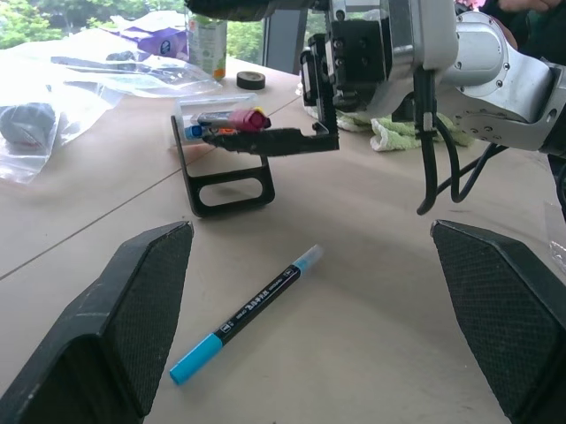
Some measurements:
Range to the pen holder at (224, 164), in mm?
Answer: 373mm
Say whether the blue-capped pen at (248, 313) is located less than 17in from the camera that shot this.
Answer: yes
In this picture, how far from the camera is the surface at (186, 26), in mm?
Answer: 527mm
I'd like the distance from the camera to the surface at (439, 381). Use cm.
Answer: 20.2cm
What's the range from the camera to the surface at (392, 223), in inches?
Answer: 12.8in
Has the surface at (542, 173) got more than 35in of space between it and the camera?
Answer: no
